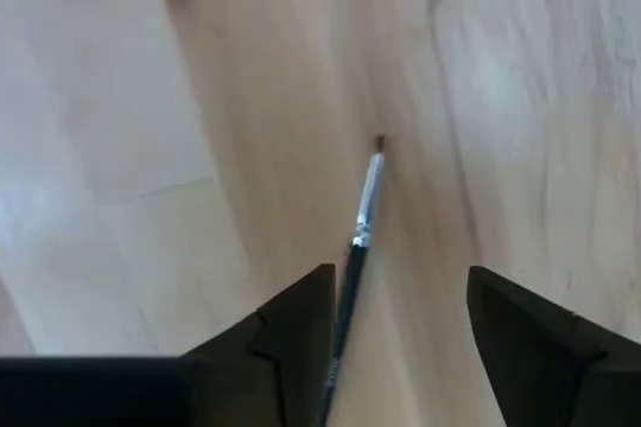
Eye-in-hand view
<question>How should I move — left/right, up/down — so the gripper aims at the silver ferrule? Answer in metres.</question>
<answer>left by 0.010 meters, up by 0.013 meters</answer>
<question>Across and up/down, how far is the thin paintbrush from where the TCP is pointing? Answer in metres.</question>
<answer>left by 0.012 meters, up by 0.003 meters</answer>
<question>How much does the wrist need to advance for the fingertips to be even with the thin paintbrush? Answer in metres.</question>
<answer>about 0.021 meters</answer>
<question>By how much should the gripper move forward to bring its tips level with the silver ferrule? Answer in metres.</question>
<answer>about 0.023 meters</answer>
